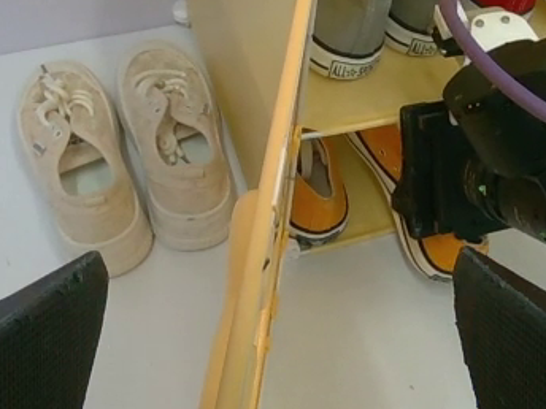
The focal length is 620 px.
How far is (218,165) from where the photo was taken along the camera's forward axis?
1.787 feet

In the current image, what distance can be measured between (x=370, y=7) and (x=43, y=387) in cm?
37.9

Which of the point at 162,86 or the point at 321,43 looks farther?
the point at 162,86

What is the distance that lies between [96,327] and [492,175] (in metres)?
0.296

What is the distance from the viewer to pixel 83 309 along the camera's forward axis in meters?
0.134

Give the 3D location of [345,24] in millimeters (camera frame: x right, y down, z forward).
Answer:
(52, -129, 443)

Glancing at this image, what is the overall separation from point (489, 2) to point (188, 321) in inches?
14.14

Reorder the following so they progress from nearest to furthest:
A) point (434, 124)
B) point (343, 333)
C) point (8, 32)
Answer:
point (434, 124), point (343, 333), point (8, 32)

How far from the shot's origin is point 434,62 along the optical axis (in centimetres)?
48.8

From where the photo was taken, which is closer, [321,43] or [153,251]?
[321,43]

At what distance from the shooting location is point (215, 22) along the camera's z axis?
0.565m

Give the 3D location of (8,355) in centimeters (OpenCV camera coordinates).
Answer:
(-4.1, 2.4, 9.8)

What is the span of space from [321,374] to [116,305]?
0.181 metres

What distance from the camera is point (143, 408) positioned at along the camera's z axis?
18.94 inches

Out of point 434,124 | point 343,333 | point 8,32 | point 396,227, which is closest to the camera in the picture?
point 434,124

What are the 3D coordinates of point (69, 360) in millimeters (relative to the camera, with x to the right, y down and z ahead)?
(-41, 31, 125)

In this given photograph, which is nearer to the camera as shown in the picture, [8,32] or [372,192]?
[372,192]

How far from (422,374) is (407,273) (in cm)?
9.3

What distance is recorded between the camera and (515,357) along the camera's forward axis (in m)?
0.108

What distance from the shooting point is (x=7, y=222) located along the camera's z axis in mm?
577

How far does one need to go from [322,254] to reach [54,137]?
0.259 meters

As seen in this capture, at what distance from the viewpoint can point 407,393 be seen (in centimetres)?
49.1

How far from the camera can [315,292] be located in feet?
1.778
